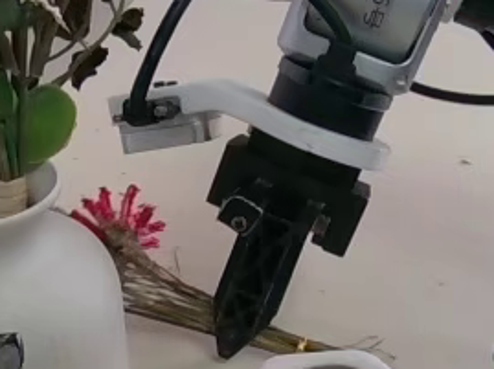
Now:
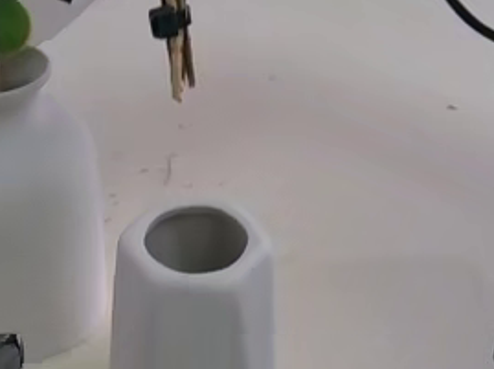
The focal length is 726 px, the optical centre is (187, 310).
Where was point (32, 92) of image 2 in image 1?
[37, 217]
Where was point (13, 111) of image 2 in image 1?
[16, 240]
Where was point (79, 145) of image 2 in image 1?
[98, 268]
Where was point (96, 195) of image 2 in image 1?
[120, 323]
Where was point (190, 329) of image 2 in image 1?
out of view
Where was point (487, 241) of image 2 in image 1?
out of view
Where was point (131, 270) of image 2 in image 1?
out of view
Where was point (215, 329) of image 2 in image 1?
out of view
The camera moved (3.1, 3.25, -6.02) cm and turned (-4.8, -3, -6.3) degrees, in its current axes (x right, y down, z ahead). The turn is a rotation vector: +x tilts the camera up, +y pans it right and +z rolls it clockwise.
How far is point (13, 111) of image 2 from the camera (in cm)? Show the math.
Match in image 1: (16, 240)
Lens distortion: small
Corrected for the turn = (16, 240) rotated by (4.8, 3, 6.3) degrees = (66, 163)
Disparity in x = 66 - 13 = 53 px
Pixels from centre = 66 - 187 = -121 px
Depth = (focal length * move right - pixels from centre * move ahead) / disparity = (726 * 3.1 - (-121) * (-6.02)) / 53 = (2250.6 - 728.42) / 53 = 1522.18 / 53 = 28.7 cm
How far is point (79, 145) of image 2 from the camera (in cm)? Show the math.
Match in image 1: (98, 268)
Lens distortion: small
Corrected for the turn = (98, 268) rotated by (4.8, 3, 6.3) degrees = (144, 199)
Disparity in x = 144 - 79 = 65 px
Pixels from centre = 144 - 187 = -43 px
Depth = (focal length * move right - pixels from centre * move ahead) / disparity = (726 * 3.1 - (-43) * (-6.02)) / 65 = (2250.6 - 258.86) / 65 = 1991.74 / 65 = 30.6 cm
